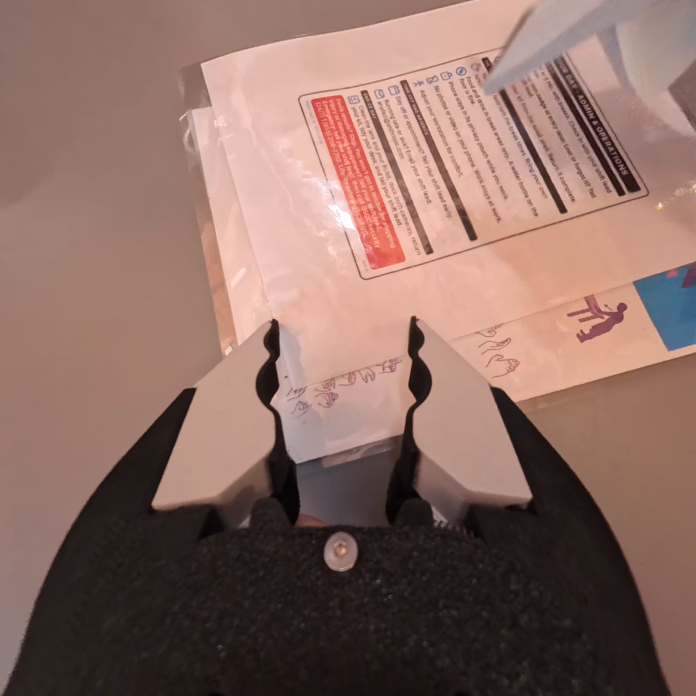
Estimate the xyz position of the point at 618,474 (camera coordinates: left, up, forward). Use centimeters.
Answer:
(-13.1, -6.2, 14.2)

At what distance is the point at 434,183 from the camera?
173 mm

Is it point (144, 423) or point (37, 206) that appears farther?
point (37, 206)

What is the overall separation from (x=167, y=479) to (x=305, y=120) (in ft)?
0.676

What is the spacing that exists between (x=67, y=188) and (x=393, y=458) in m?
0.237

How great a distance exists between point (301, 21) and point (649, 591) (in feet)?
1.229

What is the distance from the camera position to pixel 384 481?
14.0cm

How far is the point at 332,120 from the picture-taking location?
0.181 metres

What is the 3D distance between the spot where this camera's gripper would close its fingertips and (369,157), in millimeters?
104

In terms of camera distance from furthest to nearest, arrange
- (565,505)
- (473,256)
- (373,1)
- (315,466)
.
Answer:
(373,1), (473,256), (315,466), (565,505)

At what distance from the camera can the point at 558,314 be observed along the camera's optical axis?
6.21 inches

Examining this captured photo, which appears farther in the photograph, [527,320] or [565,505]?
[527,320]

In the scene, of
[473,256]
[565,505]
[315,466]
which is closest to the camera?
[565,505]

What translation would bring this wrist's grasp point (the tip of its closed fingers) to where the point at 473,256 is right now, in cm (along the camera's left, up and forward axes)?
(-7.0, 3.7, 1.1)

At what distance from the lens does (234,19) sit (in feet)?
0.642

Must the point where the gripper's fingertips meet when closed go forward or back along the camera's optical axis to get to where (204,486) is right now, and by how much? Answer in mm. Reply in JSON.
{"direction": "back", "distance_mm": 89}

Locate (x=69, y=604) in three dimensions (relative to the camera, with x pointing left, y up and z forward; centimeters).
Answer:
(4.4, -4.1, 4.7)

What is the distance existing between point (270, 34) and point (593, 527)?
0.296 meters

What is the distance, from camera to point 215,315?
0.156 meters

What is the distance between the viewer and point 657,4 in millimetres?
105

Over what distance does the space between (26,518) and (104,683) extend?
0.515ft

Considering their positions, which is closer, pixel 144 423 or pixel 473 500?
pixel 473 500

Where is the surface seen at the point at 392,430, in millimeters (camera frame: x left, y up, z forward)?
(-22, -41, 145)

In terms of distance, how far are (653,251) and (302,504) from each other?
0.770 feet

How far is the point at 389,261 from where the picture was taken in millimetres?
163

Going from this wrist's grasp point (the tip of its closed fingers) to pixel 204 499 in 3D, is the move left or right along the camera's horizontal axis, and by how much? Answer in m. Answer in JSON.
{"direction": "left", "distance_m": 0.030}

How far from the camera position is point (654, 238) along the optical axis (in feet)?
0.548
